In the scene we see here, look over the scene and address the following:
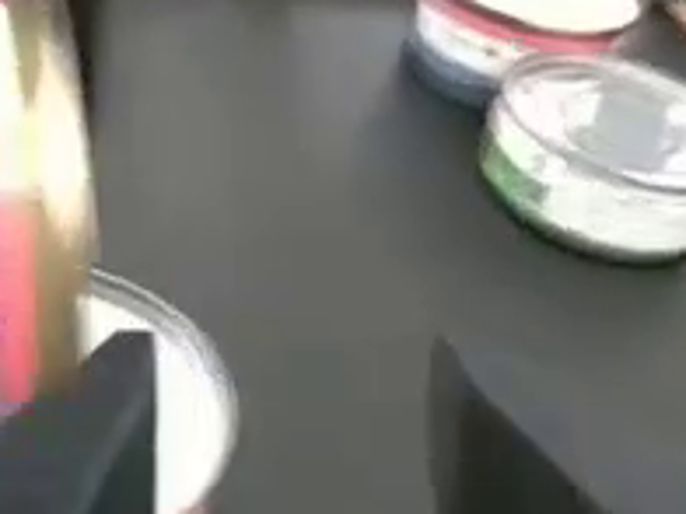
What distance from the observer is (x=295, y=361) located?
1.036 ft

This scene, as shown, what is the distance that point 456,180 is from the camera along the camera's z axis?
16.12 inches

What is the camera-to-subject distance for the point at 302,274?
1.137 ft

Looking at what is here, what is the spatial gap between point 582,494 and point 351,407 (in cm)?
23.2

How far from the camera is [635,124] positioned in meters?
0.409

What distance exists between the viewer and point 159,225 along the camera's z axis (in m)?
0.347

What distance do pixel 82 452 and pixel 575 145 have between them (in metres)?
0.327

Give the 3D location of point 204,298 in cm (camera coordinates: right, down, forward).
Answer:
(-4.1, 1.2, 32.7)

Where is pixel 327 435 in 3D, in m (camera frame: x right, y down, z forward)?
(-0.005, 0.046, 0.297)

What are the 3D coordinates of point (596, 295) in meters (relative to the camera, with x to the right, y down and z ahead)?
(0.079, 0.012, 0.375)

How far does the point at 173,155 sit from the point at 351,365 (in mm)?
105

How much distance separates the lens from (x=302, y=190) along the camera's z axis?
14.96 inches

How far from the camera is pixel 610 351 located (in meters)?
0.356

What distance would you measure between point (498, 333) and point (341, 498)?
0.088 meters

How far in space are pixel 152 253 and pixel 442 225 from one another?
103mm

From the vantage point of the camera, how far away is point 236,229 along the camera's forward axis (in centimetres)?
35.6

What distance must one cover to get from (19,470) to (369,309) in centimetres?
27.0

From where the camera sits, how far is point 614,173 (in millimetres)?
377
